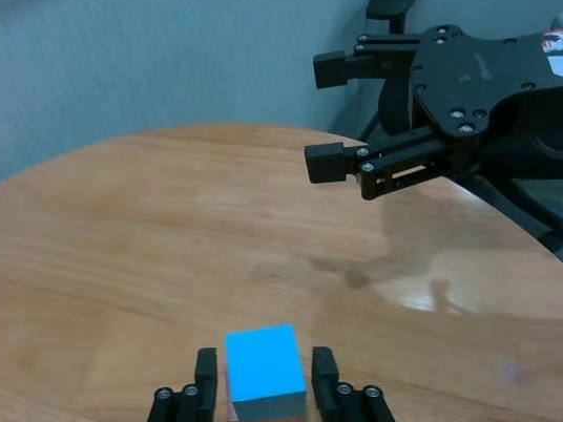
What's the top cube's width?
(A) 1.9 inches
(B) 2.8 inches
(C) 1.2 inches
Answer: C
